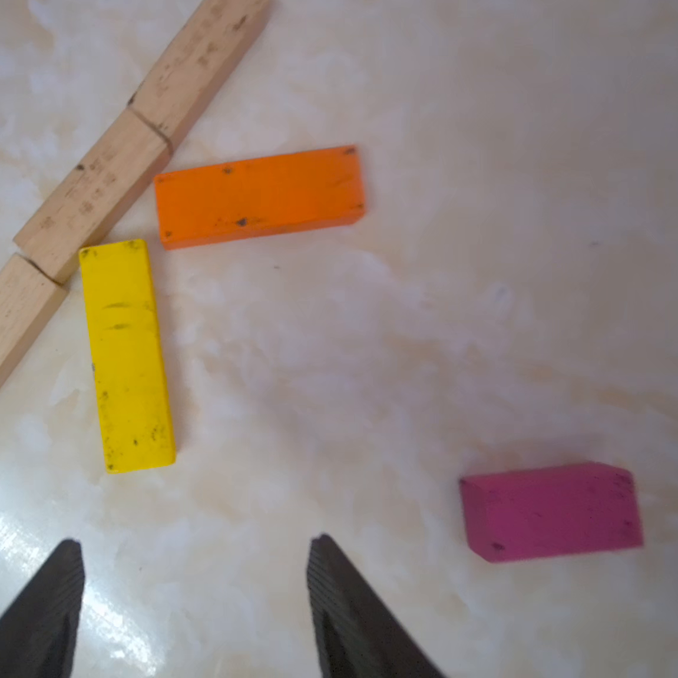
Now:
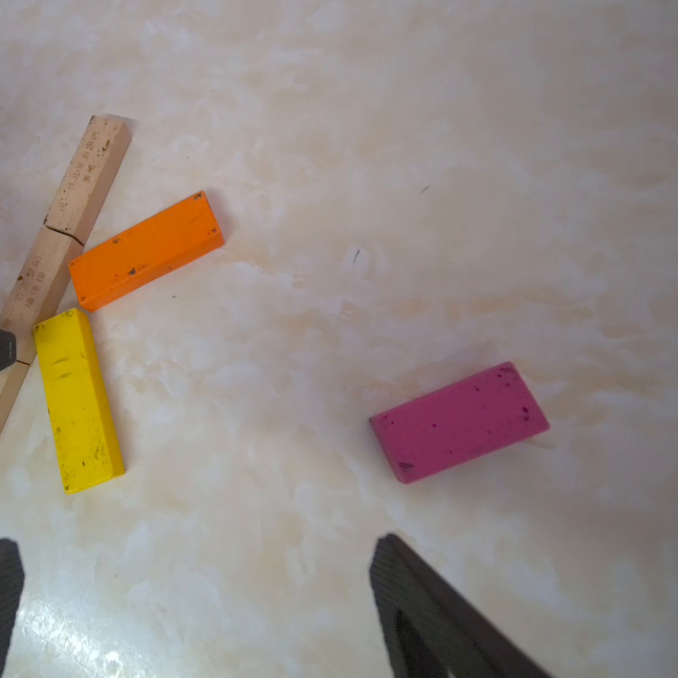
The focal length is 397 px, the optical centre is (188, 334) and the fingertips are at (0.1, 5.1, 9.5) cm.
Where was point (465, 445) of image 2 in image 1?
[559, 540]
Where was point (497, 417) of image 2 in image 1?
[599, 524]
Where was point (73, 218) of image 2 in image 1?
[174, 113]
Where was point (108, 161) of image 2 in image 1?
[237, 47]
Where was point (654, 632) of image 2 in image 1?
out of view
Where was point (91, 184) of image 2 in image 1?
[207, 72]
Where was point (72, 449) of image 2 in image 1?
[121, 422]
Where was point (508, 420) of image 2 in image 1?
[608, 530]
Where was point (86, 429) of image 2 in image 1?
[143, 402]
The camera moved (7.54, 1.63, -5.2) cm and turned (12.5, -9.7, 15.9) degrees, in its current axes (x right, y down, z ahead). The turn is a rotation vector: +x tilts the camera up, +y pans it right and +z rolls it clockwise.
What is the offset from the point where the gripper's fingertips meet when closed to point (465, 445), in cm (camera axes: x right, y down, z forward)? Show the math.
Match in image 1: (559, 540)
Lens distortion: small
Without the rotation = (559, 540) rotated by (-12.5, 9.7, -15.9) degrees = (862, 560)
Disparity in x = 862 - 465 = 397 px
Pixels from centre = 862 - 188 = 674 px
Depth = (focal length × move right - pixels from centre × move ahead) / disparity = (397 × 7.54 - 674 × (-5.2)) / 397 = (2993.38 - (-3504.8)) / 397 = 6498.18 / 397 = 16.4 cm
Right of the camera ≈ 11.5 cm
Down from the camera ≈ 4.2 cm
From the fingertips = (right, down, depth) - fingertips = (11.5, 4.2, 16.4) - (0.1, 5.1, 9.5) = (11.4, -0.9, 6.9) cm
Between the fingers? no
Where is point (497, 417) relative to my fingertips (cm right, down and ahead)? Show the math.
Match in image 1: (599, 524)
Lens distortion: small
Without the rotation = (599, 524) rotated by (-12.5, 9.7, -15.9) degrees = (914, 524)
Disparity in x = 914 - 497 = 417 px
Pixels from centre = 914 - 188 = 726 px
Depth = (focal length × move right - pixels from centre × move ahead) / disparity = (397 × 7.54 - 726 × (-5.2)) / 417 = (2993.38 - (-3775.2)) / 417 = 6768.58 / 417 = 16.2 cm
Right of the camera ≈ 12.6 cm
Down from the camera ≈ 3.2 cm
From the fingertips = (right, down, depth) - fingertips = (12.6, 3.2, 16.2) - (0.1, 5.1, 9.5) = (12.5, -1.9, 6.7) cm
Between the fingers? no
